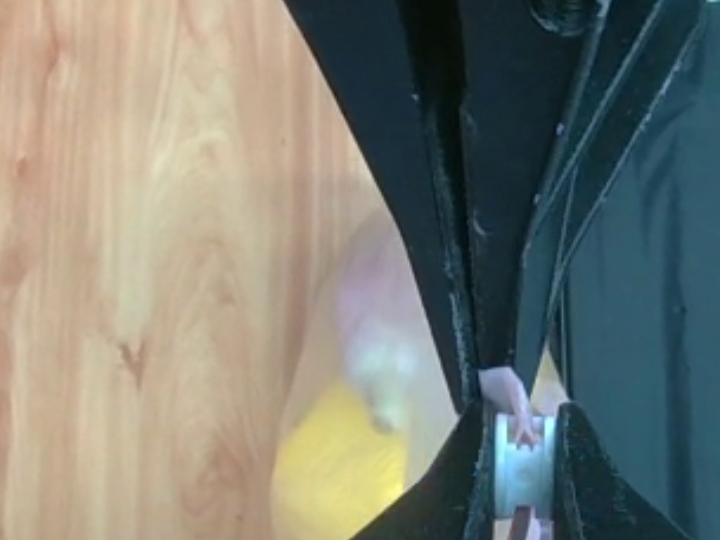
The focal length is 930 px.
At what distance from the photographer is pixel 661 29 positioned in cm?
14.4

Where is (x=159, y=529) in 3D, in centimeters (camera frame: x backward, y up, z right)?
(-45.9, -12.4, -9.3)

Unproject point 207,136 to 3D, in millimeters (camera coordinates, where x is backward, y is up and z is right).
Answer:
(-490, 67, -75)

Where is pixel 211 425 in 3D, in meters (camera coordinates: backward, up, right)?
(-0.466, -0.075, -0.070)

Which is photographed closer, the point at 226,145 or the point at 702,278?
the point at 702,278

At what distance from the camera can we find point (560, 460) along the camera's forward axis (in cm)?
11.6

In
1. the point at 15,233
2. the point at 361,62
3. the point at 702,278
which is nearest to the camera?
the point at 361,62

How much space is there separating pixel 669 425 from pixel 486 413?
343mm

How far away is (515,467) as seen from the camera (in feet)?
0.391

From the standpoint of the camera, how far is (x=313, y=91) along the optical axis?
1.608 feet

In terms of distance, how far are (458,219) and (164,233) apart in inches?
14.73

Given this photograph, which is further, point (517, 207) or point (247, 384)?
point (247, 384)

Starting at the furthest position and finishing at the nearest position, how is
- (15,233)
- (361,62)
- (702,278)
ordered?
(15,233) → (702,278) → (361,62)

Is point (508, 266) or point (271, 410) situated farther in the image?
point (271, 410)

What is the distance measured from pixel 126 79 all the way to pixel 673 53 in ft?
1.283

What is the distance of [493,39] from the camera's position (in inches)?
4.01

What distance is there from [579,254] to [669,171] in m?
0.066

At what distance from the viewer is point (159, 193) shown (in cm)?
48.7

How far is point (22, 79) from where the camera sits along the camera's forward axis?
501mm

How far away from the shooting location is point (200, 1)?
0.502 metres

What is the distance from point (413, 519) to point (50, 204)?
0.427 meters

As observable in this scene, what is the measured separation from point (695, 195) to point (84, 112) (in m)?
0.313

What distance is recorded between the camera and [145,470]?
1.524 ft
